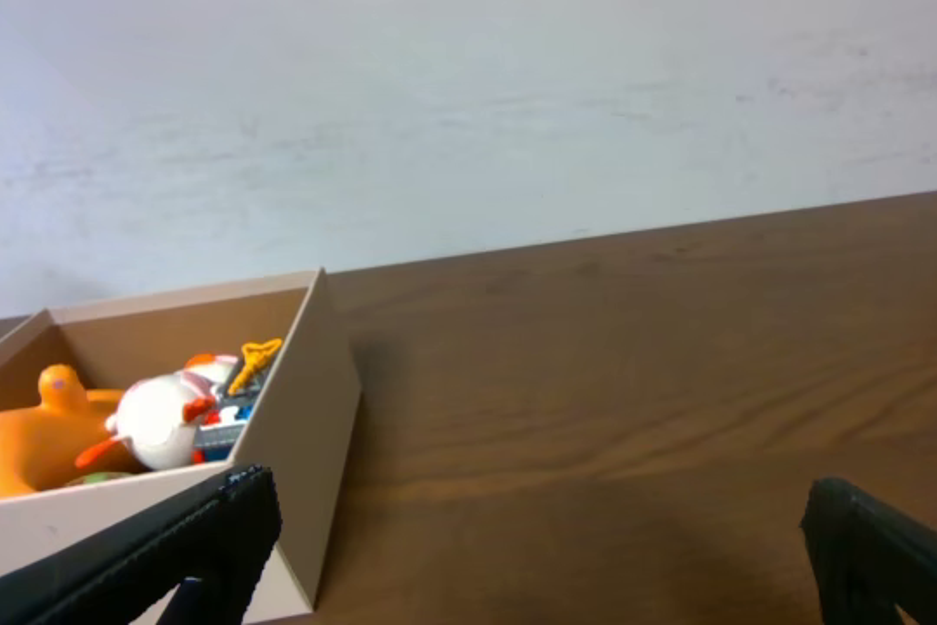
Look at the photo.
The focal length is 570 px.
- claw tip to the orange-yellow toy at pixel [39, 436] distance (inches): 12
- claw tip to the box at pixel [127, 339] distance (inches): 15
